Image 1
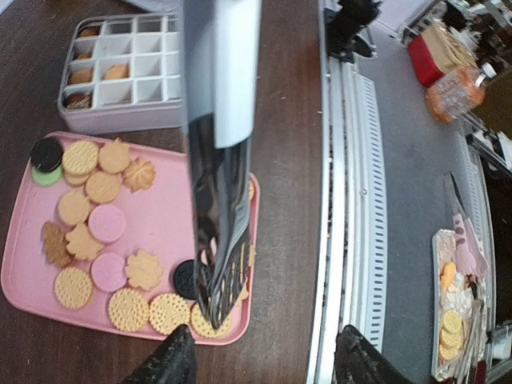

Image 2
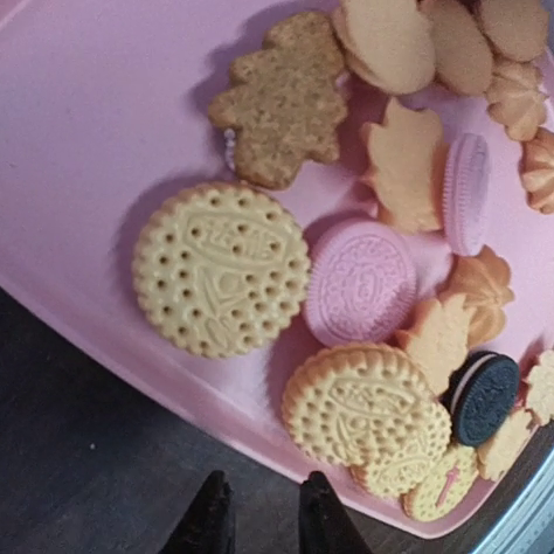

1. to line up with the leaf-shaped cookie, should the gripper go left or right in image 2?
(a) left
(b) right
b
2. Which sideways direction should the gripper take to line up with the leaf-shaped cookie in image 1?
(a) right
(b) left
b
